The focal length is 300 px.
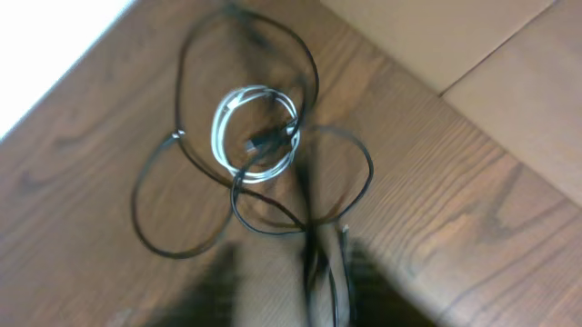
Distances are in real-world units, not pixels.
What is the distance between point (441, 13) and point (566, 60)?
0.157 m

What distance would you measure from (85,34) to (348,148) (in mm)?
396

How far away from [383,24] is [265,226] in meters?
0.303

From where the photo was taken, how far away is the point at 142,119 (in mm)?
406

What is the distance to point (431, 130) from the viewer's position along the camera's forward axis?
0.363 m

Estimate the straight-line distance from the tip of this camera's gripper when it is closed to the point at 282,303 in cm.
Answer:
29.5

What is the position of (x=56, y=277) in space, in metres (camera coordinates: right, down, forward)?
(-0.309, 0.154, 0.390)

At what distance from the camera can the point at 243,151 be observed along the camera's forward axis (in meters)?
0.384

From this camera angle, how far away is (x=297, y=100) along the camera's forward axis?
385 millimetres

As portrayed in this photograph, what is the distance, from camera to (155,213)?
1.269 feet

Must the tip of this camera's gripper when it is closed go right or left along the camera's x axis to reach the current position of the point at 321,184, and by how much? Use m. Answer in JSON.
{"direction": "right", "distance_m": 0.041}

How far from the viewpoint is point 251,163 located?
0.380 metres

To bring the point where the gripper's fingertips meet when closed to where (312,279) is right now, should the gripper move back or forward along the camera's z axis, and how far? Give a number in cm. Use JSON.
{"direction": "forward", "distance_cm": 26.1}

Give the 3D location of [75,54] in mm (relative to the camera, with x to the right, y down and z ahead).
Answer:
(-303, -154, 415)

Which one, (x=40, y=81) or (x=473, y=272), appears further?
(x=40, y=81)

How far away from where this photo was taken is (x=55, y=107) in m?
0.421

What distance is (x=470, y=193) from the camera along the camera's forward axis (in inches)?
13.76

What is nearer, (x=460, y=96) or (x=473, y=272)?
(x=473, y=272)

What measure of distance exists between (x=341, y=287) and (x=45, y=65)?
19.05 inches

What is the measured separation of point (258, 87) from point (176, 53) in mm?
131

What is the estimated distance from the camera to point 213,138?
1.282ft

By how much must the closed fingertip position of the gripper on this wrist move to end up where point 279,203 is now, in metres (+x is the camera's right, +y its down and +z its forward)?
(-0.011, 0.018, 0.276)

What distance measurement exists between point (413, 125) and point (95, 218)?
43.3 cm

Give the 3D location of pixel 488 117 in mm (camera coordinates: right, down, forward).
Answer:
(244, -54, 356)

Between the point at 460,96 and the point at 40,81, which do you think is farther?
the point at 40,81
